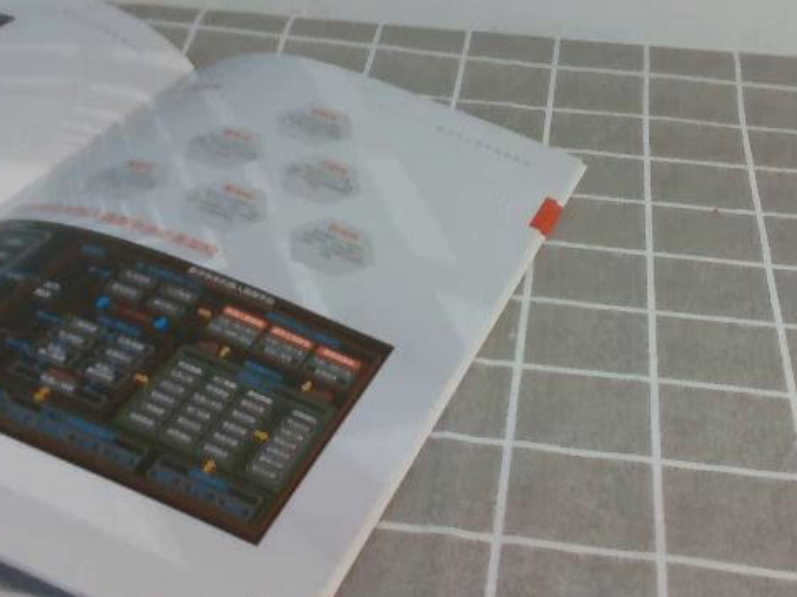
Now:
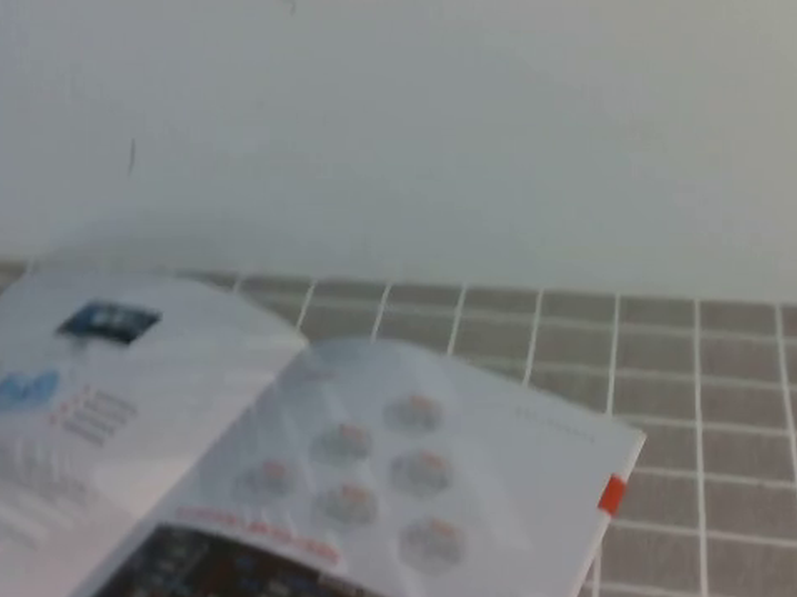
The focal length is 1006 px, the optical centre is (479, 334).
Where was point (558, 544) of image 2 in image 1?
[482, 257]
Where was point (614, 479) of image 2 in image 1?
[550, 202]
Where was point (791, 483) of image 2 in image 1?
[750, 211]
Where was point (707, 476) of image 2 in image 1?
[656, 203]
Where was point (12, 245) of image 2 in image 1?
out of view
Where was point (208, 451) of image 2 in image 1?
[61, 155]
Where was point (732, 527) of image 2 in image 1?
[684, 250]
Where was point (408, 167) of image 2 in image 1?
out of view
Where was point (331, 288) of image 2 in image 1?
[223, 16]
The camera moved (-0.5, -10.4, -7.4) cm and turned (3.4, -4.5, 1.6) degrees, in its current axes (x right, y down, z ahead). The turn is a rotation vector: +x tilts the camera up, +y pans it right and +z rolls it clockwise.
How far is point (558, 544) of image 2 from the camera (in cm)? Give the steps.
Match in image 1: (482, 257)
Lens distortion: small
With the camera's turn undone = (482, 257) rotated by (-3.4, 4.5, -1.6) degrees = (560, 316)
Shift in y = 316 - 544 = -228 px
Pixels from centre = 316 - 334 = -18 px
Depth = (focal length × move down - pixels from centre × move ahead) / shift = (1006 × (-10.4) - (-18) × (-7.4)) / (-228) = (-10462.4 - 133.2) / (-228) = -10595.6 / (-228) = 46.5 cm
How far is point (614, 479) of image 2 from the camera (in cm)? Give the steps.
Match in image 1: (550, 202)
Lens distortion: small
With the camera's turn undone = (550, 202) rotated by (-3.4, 4.5, -1.6) degrees = (626, 258)
Shift in y = 258 - 479 = -221 px
Pixels from centre = 258 - 334 = -76 px
Depth = (focal length × move down - pixels from centre × move ahead) / shift = (1006 × (-10.4) - (-76) × (-7.4)) / (-221) = (-10462.4 - 562.4) / (-221) = -11024.8 / (-221) = 49.9 cm
